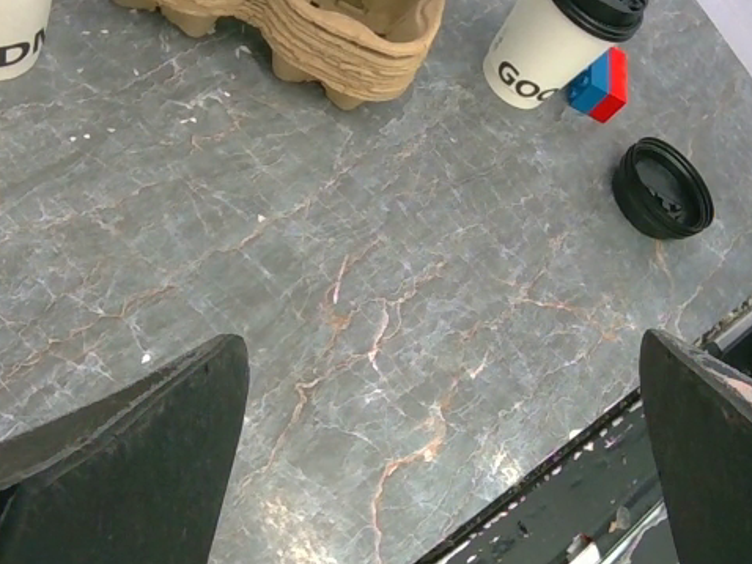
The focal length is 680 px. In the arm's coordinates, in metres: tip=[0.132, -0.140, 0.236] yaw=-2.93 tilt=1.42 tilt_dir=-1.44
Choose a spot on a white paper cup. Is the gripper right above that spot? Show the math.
White paper cup: pixel (579, 5)
Where the gripper would land: (224, 514)
Offset right in the picture ~ 0.166 m
Offset up in the picture ~ 0.329 m
Picture right, in the arm's axes = (cos(yaw), sin(yaw)) = (cos(-2.93), sin(-2.93)) = (-0.978, -0.210)
Picture up, in the arm's axes = (-sin(yaw), cos(yaw)) = (0.210, -0.978)
Move = offset right * picture right + offset up * picture up = 0.166 * (-0.978, -0.210) + 0.329 * (0.210, -0.978) = (-0.093, -0.357) m
New position = tip + move = (0.132, -0.140) + (-0.093, -0.357) = (0.039, -0.497) m
Distance to move = sqrt((-0.093)**2 + (-0.357)**2) = 0.369 m
Lined up (within 0.02 m)? 0.369 >= 0.02, so no
